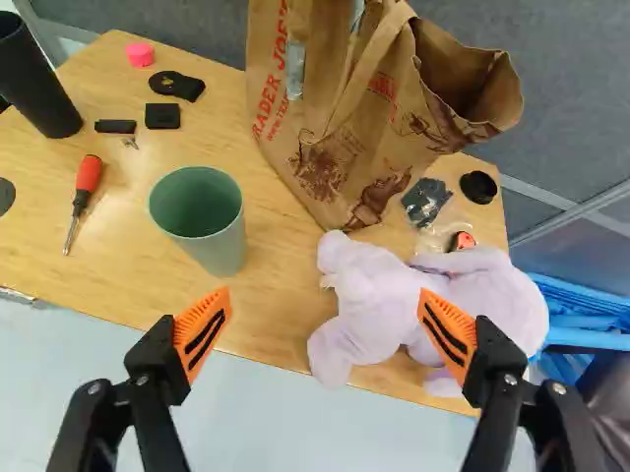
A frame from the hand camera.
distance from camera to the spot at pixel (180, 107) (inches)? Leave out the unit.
19.7
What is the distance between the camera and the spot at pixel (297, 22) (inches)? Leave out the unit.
10.7
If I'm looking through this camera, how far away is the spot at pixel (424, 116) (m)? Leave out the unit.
0.203
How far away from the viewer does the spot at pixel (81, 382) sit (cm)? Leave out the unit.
80.9
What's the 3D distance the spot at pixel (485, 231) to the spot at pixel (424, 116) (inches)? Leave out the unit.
17.3
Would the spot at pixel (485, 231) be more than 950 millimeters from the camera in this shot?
no
